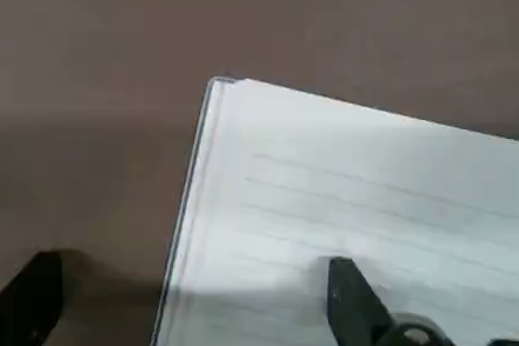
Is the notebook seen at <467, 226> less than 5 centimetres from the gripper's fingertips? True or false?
false
